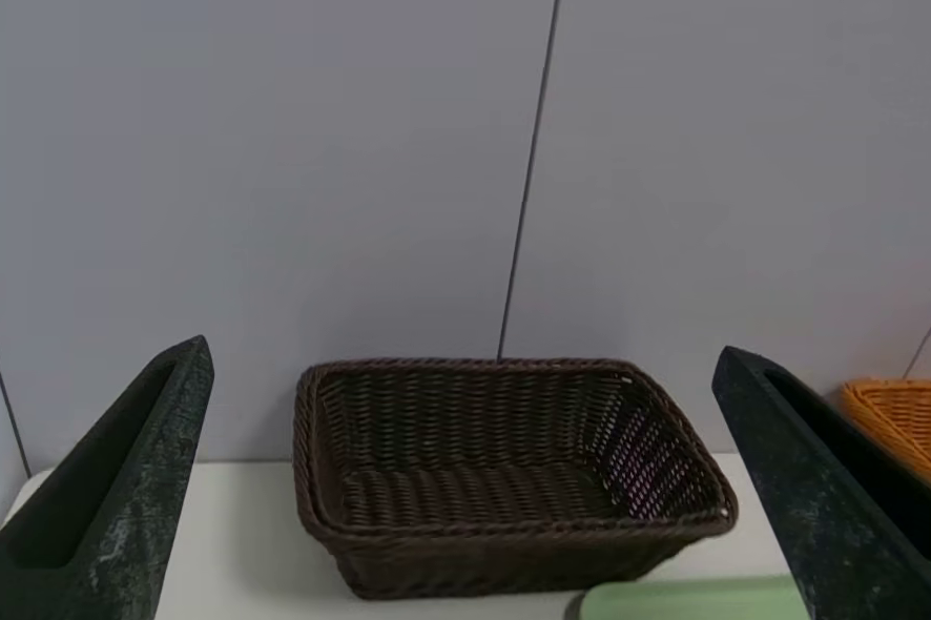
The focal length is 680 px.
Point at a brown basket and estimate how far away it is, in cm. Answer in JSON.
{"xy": [505, 476], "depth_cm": 58.8}
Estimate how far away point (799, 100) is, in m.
0.482
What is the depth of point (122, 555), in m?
0.081
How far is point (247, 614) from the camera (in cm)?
47.0
